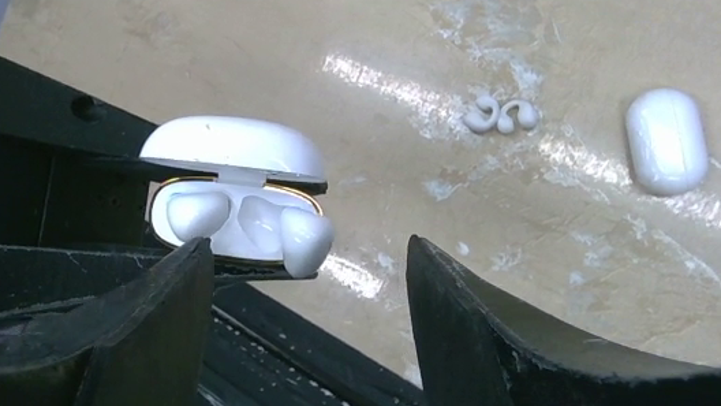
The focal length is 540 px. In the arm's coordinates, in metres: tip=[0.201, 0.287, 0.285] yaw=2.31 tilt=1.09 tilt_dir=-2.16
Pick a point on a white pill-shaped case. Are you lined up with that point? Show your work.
White pill-shaped case: at (245, 203)
Spot straight below the gripper: (307, 249)
Gap right in the image ≈ -0.018 m
Gap up in the image ≈ 0.013 m
Image right, in the arm's axes = (cos(yaw), sin(yaw)) = (cos(2.31), sin(2.31)) = (-0.674, 0.739)
Image up, in the arm's axes = (-sin(yaw), cos(yaw)) = (-0.739, -0.674)
Move = gap right × image right + gap up × image up = -0.018 × (-0.674, 0.739) + 0.013 × (-0.739, -0.674) = (0.003, -0.022) m
Goal = tip + move = (0.201, 0.287) + (0.003, -0.022) = (0.204, 0.265) m
Length of the move = √(0.003² + (-0.022)²) = 0.022 m
Lined up (within 0.02 m)? 0.022 ≥ 0.02, so no
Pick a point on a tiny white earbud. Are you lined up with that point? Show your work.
Tiny white earbud: at (197, 213)
Spot straight below the gripper: (307, 249)
Gap right in the image ≈ -0.027 m
Gap up in the image ≈ 0.010 m
Image right, in the arm's axes = (cos(yaw), sin(yaw)) = (cos(2.31), sin(2.31)) = (-0.674, 0.739)
Image up, in the arm's axes = (-sin(yaw), cos(yaw)) = (-0.739, -0.674)
Move = gap right × image right + gap up × image up = -0.027 × (-0.674, 0.739) + 0.010 × (-0.739, -0.674) = (0.011, -0.027) m
Goal = tip + move = (0.201, 0.287) + (0.011, -0.027) = (0.212, 0.260) m
Length of the move = √(0.011² + (-0.027)²) = 0.029 m
Lined up (within 0.02 m)? 0.029 ≥ 0.02, so no
